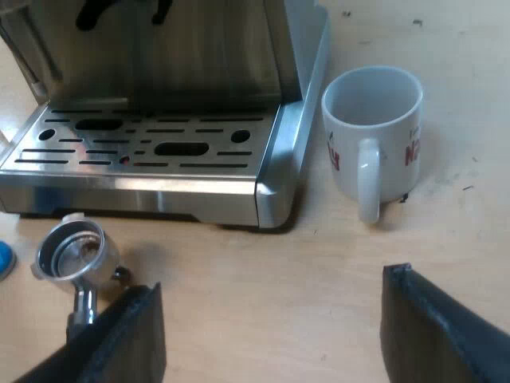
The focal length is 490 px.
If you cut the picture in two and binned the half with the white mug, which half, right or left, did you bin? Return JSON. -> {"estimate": "right"}
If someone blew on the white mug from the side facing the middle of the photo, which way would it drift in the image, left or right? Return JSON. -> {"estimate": "right"}
